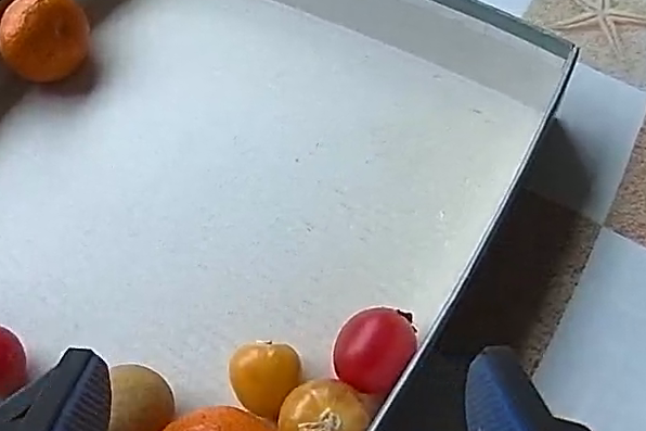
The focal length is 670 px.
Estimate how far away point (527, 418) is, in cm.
9.1
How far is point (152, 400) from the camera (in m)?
0.169
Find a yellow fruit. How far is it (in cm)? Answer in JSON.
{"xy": [262, 368], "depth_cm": 17.4}
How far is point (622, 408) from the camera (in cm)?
17.1
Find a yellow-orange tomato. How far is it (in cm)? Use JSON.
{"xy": [323, 417], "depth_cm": 16.1}
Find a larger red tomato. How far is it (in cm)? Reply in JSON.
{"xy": [377, 343], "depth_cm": 17.2}
